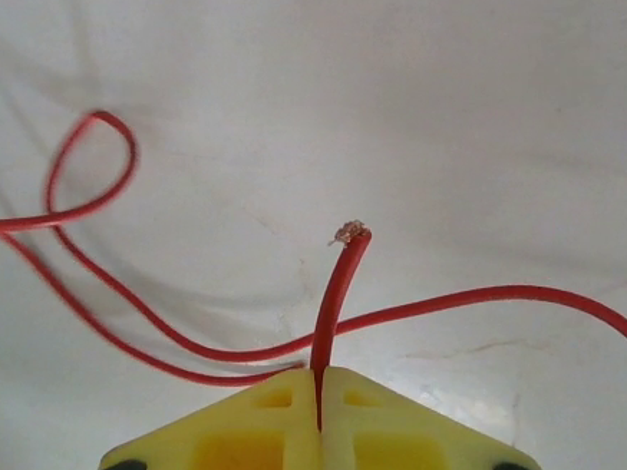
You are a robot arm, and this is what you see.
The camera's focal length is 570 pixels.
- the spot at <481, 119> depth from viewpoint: 16.2 cm
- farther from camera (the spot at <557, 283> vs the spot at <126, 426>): the spot at <126, 426>
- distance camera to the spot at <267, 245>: 18.3 cm
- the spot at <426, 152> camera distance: 16.7 cm
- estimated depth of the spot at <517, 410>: 17.9 cm
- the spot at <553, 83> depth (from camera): 15.7 cm
